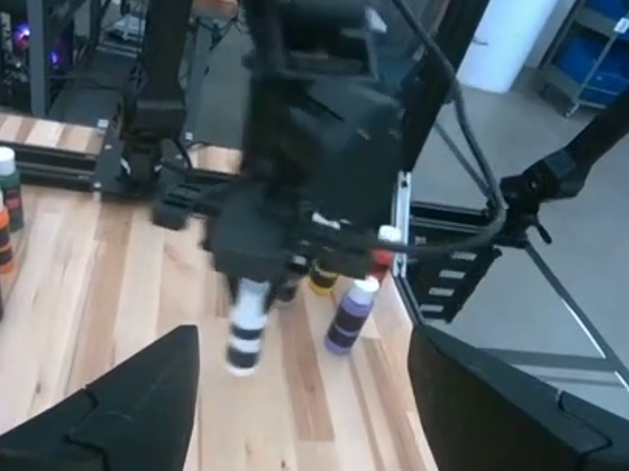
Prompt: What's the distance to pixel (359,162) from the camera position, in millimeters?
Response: 304 mm

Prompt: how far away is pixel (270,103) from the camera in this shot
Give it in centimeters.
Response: 33.1 cm

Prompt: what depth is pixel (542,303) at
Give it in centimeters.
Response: 228.0 cm

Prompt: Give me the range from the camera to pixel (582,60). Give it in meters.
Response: 4.611 m

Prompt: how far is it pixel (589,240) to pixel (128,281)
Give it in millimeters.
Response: 2868 mm

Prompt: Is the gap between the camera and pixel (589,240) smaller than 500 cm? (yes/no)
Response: Yes

